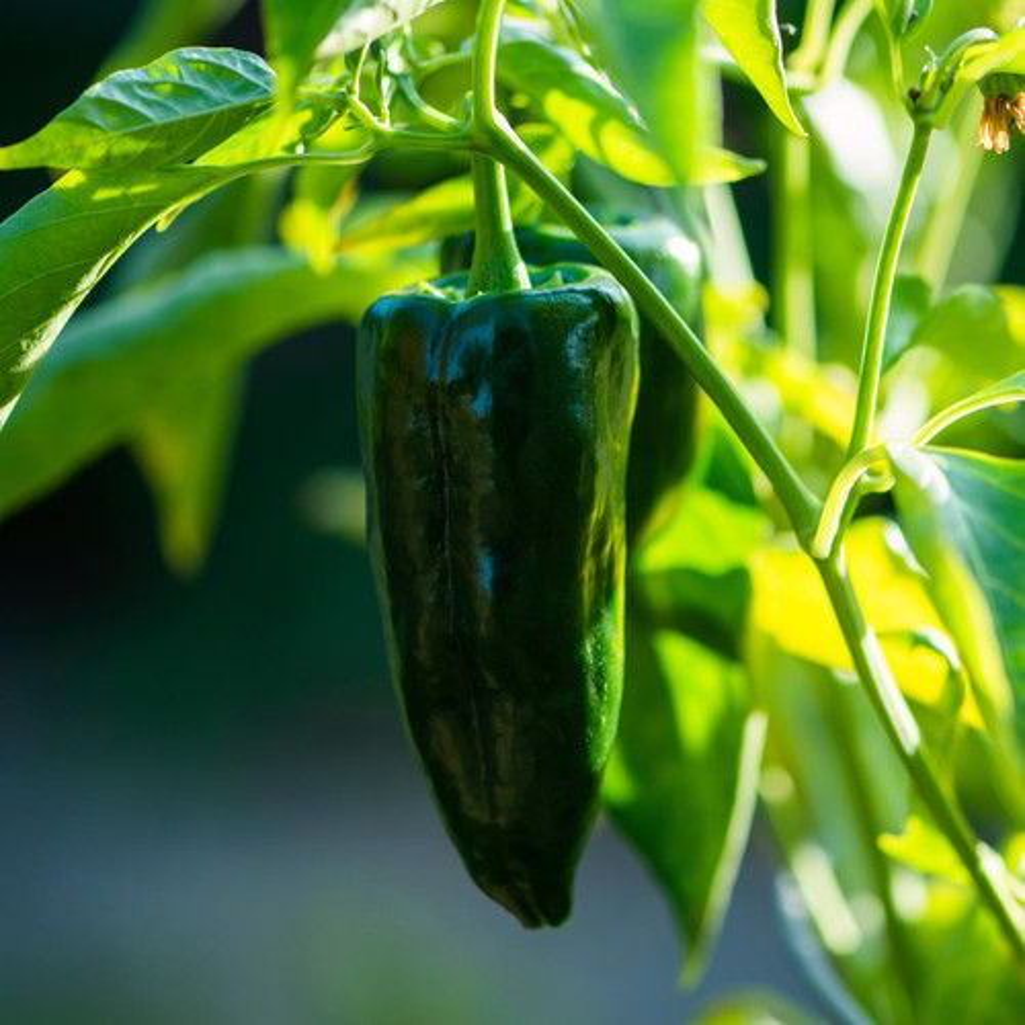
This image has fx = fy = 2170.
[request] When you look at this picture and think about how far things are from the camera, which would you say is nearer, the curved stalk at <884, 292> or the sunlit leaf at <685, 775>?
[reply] the curved stalk
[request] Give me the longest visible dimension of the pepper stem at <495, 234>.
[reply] 2.4 cm
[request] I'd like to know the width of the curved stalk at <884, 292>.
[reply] 0.4 cm
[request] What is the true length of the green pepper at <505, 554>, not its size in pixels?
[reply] 11.5 cm
